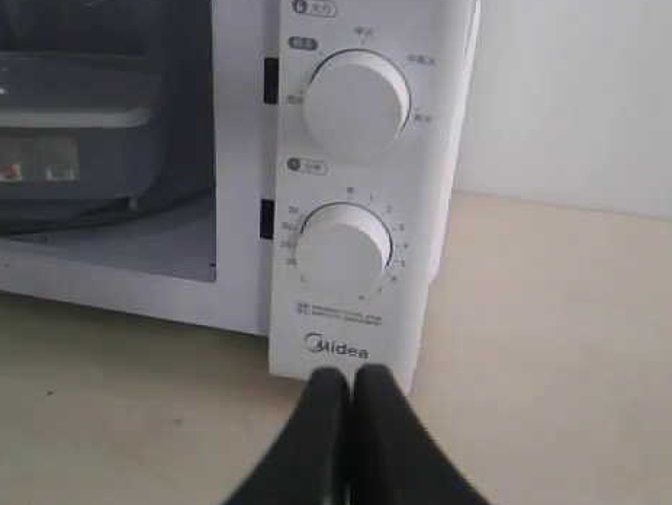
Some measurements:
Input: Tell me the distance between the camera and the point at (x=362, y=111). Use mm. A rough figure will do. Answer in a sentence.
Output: I'd say 300 millimetres.
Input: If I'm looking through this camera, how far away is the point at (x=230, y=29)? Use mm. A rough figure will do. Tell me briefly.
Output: 343 millimetres, roughly.
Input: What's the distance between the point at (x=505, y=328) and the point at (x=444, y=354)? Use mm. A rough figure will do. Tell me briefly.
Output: Roughly 56 millimetres in a straight line.
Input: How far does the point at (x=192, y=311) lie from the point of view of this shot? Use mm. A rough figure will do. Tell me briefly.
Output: Somewhere near 437 millimetres.
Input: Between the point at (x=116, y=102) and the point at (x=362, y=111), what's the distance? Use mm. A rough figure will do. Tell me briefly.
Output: Around 225 millimetres, point to point.
